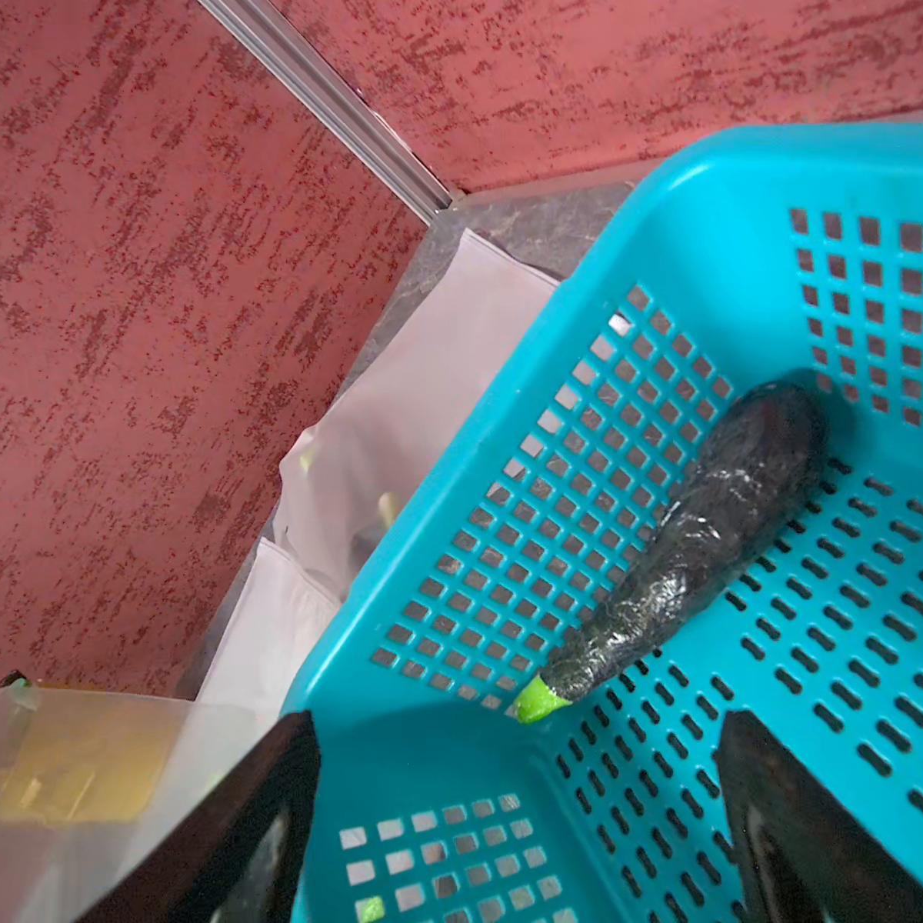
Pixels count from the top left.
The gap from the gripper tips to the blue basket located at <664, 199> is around 16.2 cm.
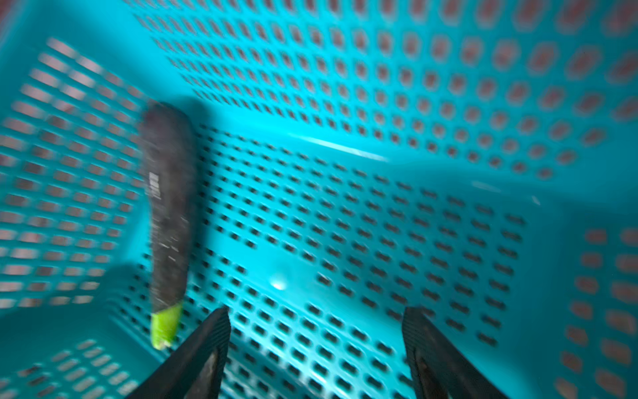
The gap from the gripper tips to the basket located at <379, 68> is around 11.2 cm.
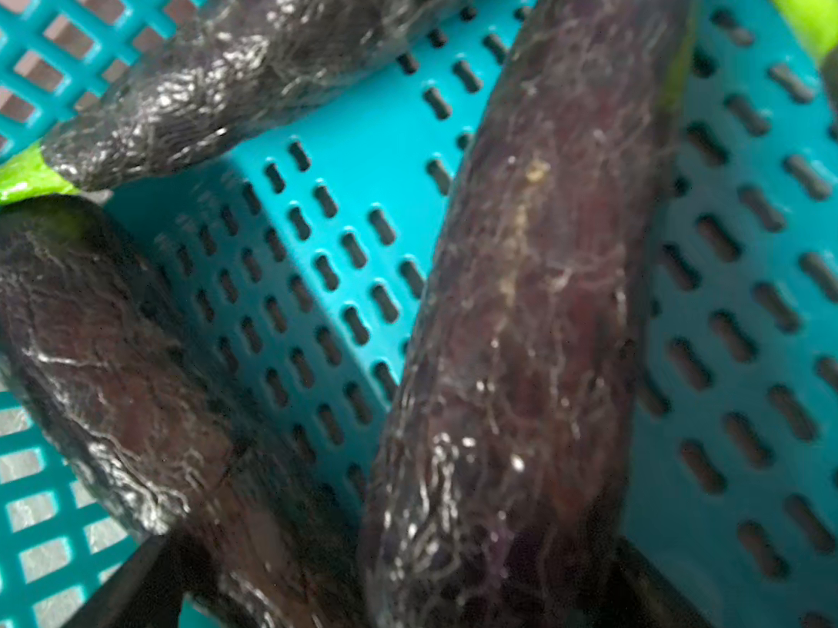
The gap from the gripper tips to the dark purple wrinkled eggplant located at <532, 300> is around 5.7 cm.
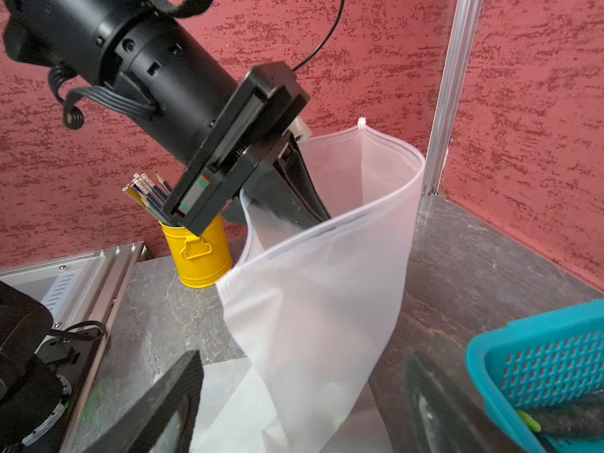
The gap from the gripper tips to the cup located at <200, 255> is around 34.0 cm.
